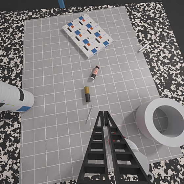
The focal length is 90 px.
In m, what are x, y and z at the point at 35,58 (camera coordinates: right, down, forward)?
(-0.209, -0.123, 0.326)

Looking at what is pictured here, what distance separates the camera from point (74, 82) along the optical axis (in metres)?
0.299

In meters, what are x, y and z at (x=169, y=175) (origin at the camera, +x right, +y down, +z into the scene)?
(0.201, 0.216, 0.228)

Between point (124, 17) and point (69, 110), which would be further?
point (124, 17)

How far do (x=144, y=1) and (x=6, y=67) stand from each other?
1.960 metres

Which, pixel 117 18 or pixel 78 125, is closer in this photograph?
pixel 78 125

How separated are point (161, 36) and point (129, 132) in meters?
0.380

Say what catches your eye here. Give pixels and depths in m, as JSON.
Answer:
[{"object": "can", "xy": [14, 98], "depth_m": 0.211}, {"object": "book", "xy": [87, 35], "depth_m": 0.337}, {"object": "battery", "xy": [87, 94], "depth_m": 0.273}, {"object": "nut", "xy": [150, 176], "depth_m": 0.224}]

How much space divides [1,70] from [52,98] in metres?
0.225

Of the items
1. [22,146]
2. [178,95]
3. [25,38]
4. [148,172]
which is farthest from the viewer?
[25,38]

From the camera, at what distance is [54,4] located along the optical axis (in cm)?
134.0

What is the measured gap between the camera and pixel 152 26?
0.358 meters

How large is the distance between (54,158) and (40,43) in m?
0.399

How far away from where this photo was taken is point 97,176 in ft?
0.754

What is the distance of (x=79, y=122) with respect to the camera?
0.265 metres

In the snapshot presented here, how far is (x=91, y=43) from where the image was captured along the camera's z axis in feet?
1.074

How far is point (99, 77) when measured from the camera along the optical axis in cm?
30.2

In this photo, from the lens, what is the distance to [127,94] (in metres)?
0.286
